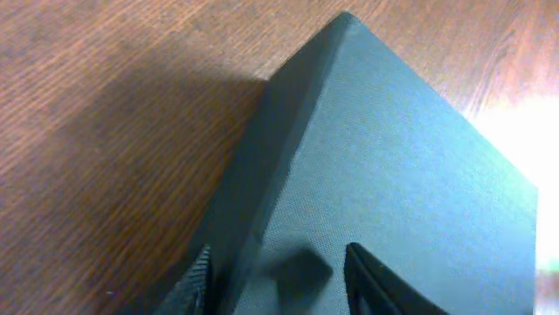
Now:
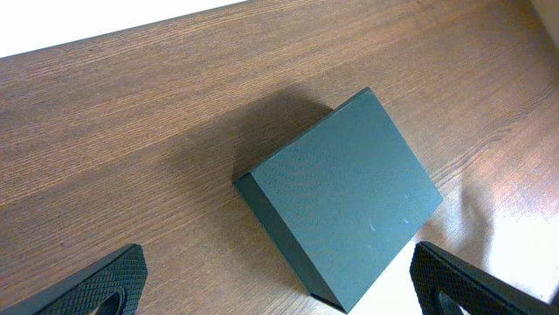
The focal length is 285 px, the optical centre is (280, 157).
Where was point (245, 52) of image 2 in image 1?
out of view
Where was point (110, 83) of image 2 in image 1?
out of view
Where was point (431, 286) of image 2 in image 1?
on the gripper
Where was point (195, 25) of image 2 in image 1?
out of view
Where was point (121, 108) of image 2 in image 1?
out of view
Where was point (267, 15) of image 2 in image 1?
out of view
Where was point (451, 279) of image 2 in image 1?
on the gripper
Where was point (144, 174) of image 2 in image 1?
out of view
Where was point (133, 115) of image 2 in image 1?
out of view
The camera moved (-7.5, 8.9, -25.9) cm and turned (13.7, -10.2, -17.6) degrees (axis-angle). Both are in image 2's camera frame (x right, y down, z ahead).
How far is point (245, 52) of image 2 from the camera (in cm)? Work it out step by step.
In image 1: out of view, so can't triangulate
Estimated depth ≈ 41.0 cm
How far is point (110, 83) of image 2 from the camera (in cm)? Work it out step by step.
In image 1: out of view, so can't triangulate
Estimated depth ≈ 33.4 cm
